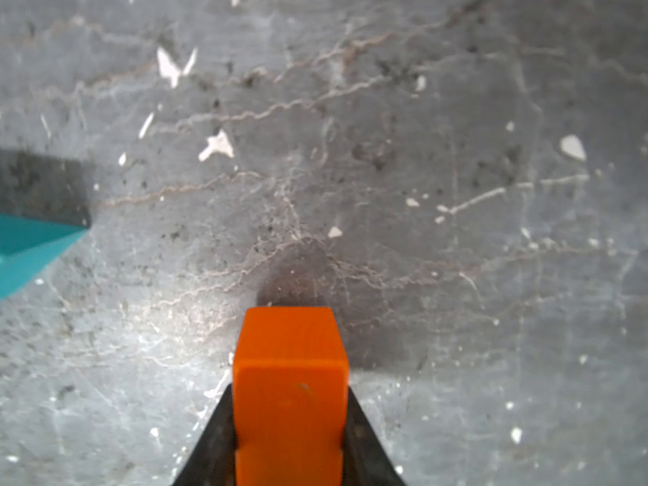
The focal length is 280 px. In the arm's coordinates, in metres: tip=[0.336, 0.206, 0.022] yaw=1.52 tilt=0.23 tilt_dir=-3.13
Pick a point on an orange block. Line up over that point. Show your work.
Orange block: at (289, 387)
Where the gripper would land: (297, 397)
Gap right in the picture ≈ -0.001 m
Gap up in the picture ≈ 0.020 m
Picture right, in the arm's axes = (cos(yaw), sin(yaw)) = (cos(1.52), sin(1.52)) = (0.051, 0.999)
Picture up, in the arm's axes = (-sin(yaw), cos(yaw)) = (-0.999, 0.051)
Move = gap right × picture right + gap up × picture up = -0.001 × (0.051, 0.999) + 0.020 × (-0.999, 0.051) = (-0.020, 0.000) m
Target = tip + move = (0.336, 0.206) + (-0.020, 0.000) = (0.316, 0.206) m
Length of the move = √((-0.020)² + 0.000²) = 0.02000 m
Lined up to begin with (within 0.02 m)? 0.02000 ≥ 0.02, so no
